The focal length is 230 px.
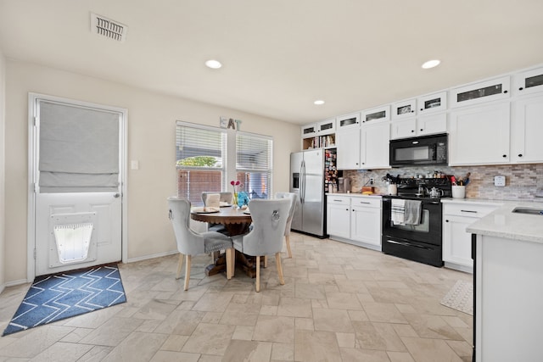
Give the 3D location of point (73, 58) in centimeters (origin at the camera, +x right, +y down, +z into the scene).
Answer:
(-208, -129, 243)

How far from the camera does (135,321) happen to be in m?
1.85

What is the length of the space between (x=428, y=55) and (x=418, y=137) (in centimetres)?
139

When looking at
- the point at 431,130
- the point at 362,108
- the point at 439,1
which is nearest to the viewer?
the point at 439,1

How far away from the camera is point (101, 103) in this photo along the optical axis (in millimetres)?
2957

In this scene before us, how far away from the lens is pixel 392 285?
2.53 meters

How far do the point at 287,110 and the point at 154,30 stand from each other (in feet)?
8.46

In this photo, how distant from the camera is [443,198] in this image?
3057 mm

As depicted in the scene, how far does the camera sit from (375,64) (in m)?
2.53

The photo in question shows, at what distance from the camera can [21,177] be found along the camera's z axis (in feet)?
8.24

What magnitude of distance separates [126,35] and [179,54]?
47cm

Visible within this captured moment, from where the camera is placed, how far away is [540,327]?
104 cm

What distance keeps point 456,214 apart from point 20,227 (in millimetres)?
5065

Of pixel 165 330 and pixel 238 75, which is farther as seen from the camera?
pixel 238 75

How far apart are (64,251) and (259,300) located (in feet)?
8.06

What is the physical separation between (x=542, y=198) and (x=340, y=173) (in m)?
2.72

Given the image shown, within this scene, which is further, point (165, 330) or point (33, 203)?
point (33, 203)

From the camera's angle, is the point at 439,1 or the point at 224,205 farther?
the point at 224,205

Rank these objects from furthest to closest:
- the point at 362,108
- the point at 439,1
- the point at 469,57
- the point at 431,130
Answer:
the point at 362,108 → the point at 431,130 → the point at 469,57 → the point at 439,1

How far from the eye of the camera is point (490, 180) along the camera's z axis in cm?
305

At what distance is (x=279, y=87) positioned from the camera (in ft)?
10.5

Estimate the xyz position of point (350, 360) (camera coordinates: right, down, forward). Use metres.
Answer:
(0.50, 1.14, 1.47)

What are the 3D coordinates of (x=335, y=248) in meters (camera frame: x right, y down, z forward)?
(1.06, 1.13, 3.85)
